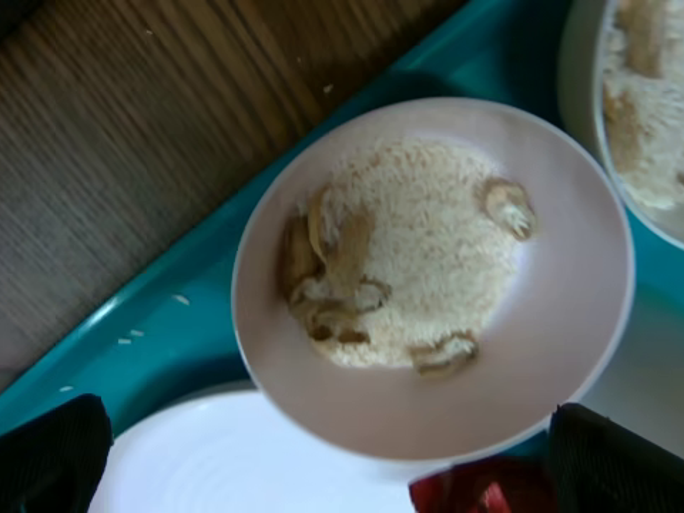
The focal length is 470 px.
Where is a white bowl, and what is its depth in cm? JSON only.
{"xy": [394, 415], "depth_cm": 17.2}
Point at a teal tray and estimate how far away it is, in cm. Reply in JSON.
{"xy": [150, 349], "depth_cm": 19.5}
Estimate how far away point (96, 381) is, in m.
0.200
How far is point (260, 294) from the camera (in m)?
0.154
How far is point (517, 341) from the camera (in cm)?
16.6
